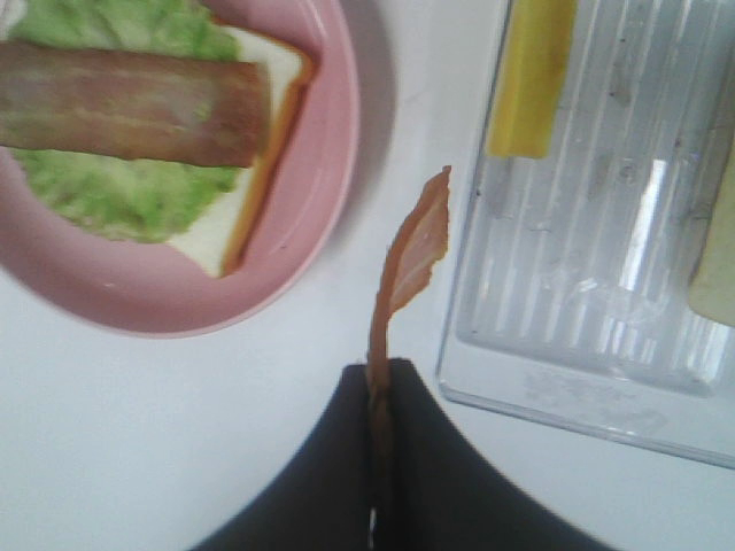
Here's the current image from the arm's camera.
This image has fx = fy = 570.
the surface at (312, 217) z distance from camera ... 0.259 m.
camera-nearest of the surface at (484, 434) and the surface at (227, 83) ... The surface at (227, 83).
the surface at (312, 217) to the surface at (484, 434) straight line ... 0.134 m.
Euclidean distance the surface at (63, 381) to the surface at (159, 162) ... 0.150 m.
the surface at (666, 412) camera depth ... 0.263 m.
